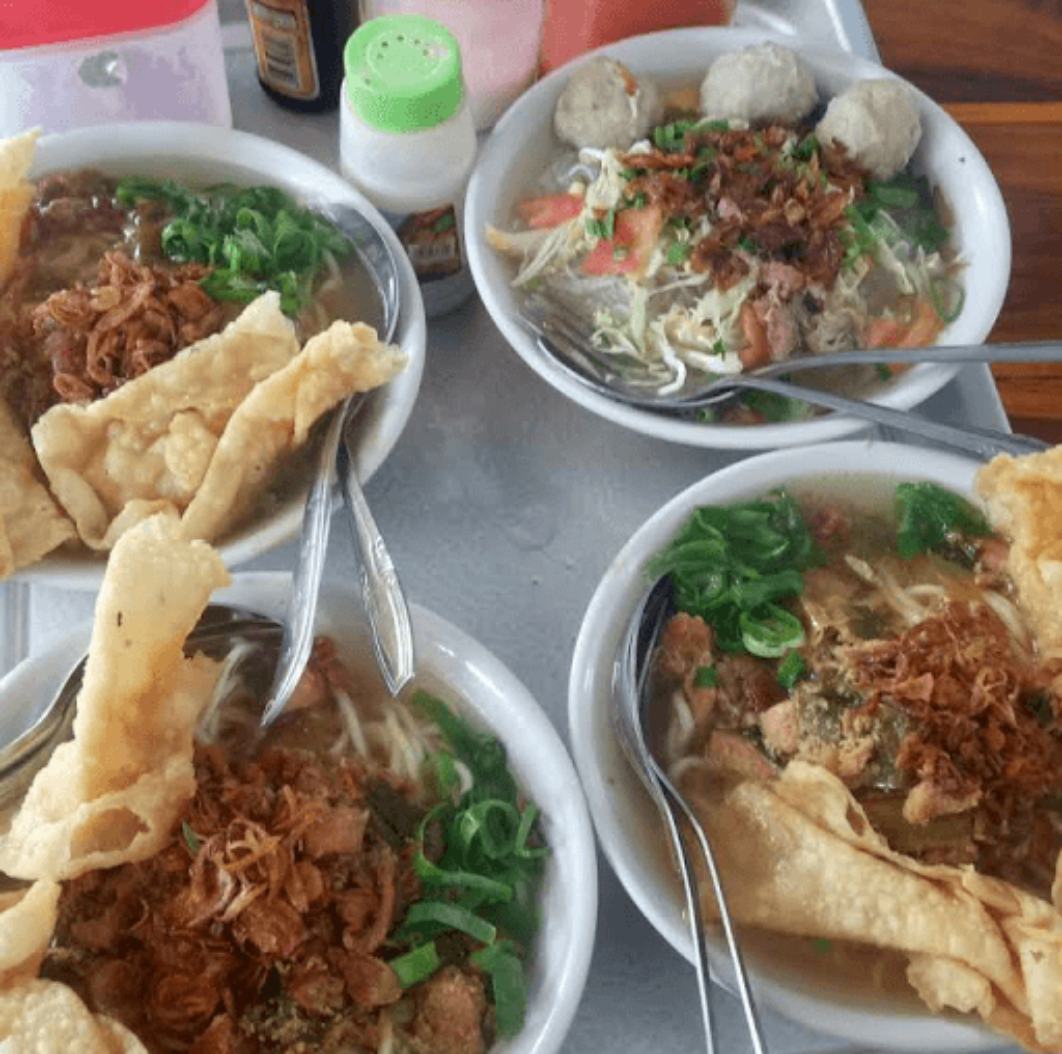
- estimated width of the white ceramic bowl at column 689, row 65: 7 inches.
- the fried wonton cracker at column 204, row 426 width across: 2 inches.
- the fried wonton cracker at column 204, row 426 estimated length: 4 inches.
